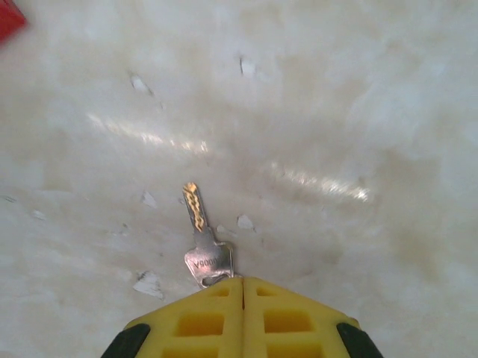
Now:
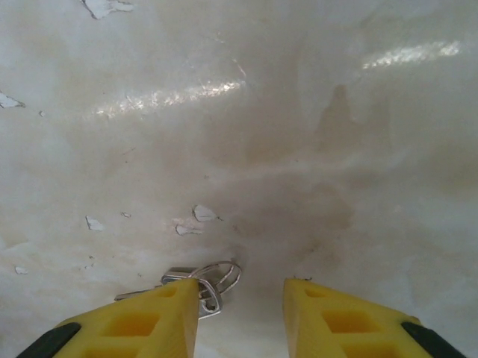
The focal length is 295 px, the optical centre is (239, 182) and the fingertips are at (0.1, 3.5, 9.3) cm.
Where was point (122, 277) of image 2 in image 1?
[144, 252]
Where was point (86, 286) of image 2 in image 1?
[100, 250]
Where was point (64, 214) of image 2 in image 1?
[123, 181]
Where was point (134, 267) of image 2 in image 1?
[161, 246]
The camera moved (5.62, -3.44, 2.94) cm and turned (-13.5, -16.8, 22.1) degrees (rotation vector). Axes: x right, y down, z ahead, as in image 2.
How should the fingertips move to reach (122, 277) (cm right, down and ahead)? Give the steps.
Match in image 1: (144, 252)
Lens distortion: small
Corrected for the turn = (144, 252) rotated by (13.5, 16.8, -22.1) degrees = (251, 193)
Parallax in x = 251 - 122 = 129 px
Pixels from centre = 251 - 239 = 12 px
Depth = (focal length * move right - pixels from centre * move ahead) / parallax = (295 * 5.62 - 12 * 2.94) / 129 = (1657.9 - 35.28) / 129 = 1622.62 / 129 = 12.6 cm
Right of the camera = (x - centre x) * depth / focal length = (122 - 239) * 12.6 / 295 = -5.0 cm
Down from the camera = (y - centre y) * depth / focal length = (277 - 182) * 12.6 / 295 = 4.1 cm
From the fingertips = (right, down, depth) - fingertips = (-5.0, 4.1, 12.6) - (0.1, 3.5, 9.3) = (-5.1, 0.6, 3.3) cm
Between the fingers? no
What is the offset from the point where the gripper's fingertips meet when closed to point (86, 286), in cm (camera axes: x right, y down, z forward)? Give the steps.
Match in image 1: (100, 250)
Lens distortion: small
Corrected for the turn = (100, 250) rotated by (13.5, 16.8, -22.1) degrees = (215, 204)
Parallax in x = 215 - 86 = 129 px
Pixels from centre = 215 - 239 = -24 px
Depth = (focal length * move right - pixels from centre * move ahead) / parallax = (295 * 5.62 - (-24) * 2.94) / 129 = (1657.9 - (-70.56)) / 129 = 1728.46 / 129 = 13.4 cm
Right of the camera = (x - centre x) * depth / focal length = (86 - 239) * 13.4 / 295 = -6.9 cm
Down from the camera = (y - centre y) * depth / focal length = (286 - 182) * 13.4 / 295 = 4.7 cm
From the fingertips = (right, down, depth) - fingertips = (-6.9, 4.7, 13.4) - (0.1, 3.5, 9.3) = (-7.0, 1.2, 4.1) cm
Between the fingers? no
